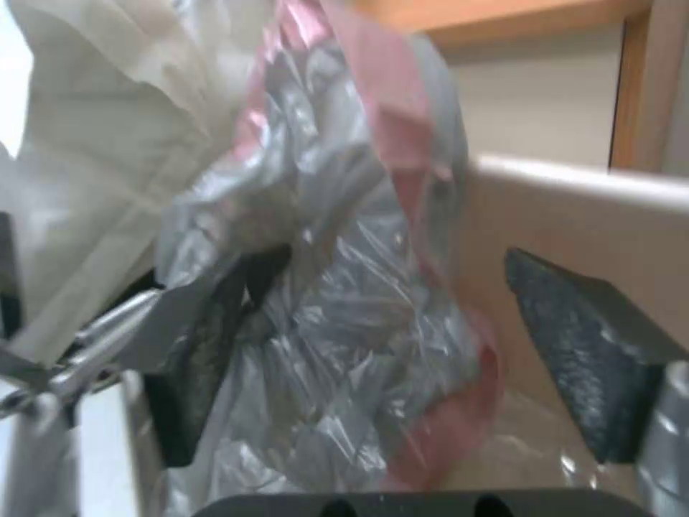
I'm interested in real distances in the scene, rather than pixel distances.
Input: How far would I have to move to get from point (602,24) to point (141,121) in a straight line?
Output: 34.8 centimeters
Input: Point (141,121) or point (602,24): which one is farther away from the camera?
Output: Point (141,121)
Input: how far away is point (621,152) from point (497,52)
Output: 11.3 centimeters
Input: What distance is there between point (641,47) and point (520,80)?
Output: 7.9 centimeters
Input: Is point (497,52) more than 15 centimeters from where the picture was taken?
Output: Yes
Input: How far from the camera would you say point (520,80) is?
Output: 29.0 centimeters
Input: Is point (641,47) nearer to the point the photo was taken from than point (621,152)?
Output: Yes
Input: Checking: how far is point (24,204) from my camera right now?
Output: 25.3 centimeters
